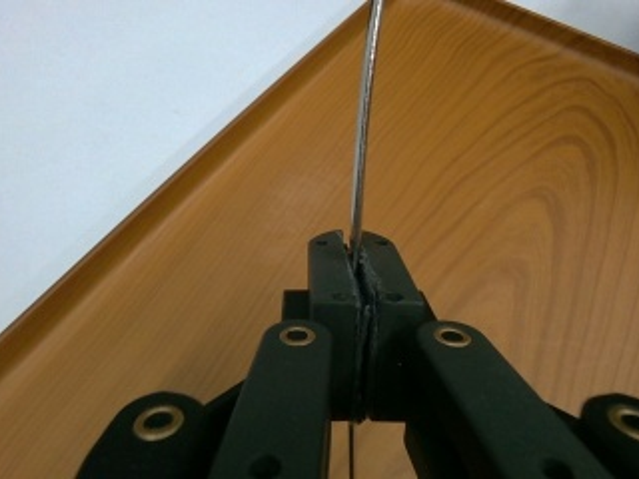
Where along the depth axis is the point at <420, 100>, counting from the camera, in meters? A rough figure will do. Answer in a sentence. The camera is separated from the point at <420, 100> by 0.24m.
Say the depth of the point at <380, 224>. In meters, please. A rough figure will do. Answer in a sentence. The distance from the camera to the point at <380, 224> is 0.20m.
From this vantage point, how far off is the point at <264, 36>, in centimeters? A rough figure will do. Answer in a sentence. The point at <264, 36> has a depth from the camera of 27cm.
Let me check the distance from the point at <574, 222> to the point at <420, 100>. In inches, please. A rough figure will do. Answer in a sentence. Measured point to point, the point at <574, 222> and the point at <420, 100> are 4in apart.
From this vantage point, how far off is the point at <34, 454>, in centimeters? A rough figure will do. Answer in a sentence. The camera is separated from the point at <34, 454> by 14cm.
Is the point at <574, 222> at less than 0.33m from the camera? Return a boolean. True
